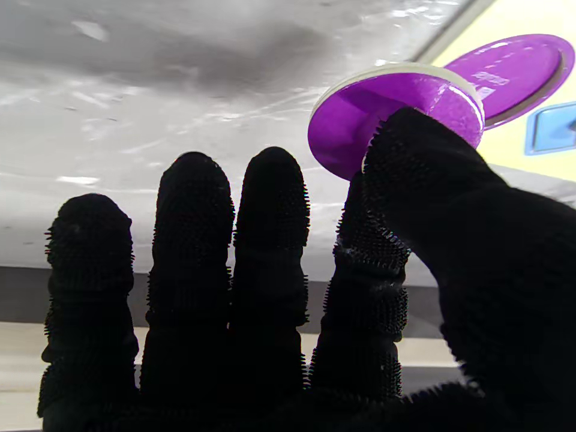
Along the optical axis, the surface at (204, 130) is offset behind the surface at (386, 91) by 45 millimetres.
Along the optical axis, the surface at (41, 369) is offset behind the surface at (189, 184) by 213 millimetres.
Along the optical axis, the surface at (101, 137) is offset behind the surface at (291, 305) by 33 millimetres.
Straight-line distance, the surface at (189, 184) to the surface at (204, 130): 57 millimetres.
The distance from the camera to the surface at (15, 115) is 116 millimetres.
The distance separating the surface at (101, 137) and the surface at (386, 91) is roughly 115 millimetres.
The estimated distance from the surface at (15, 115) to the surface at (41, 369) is 303 millimetres.
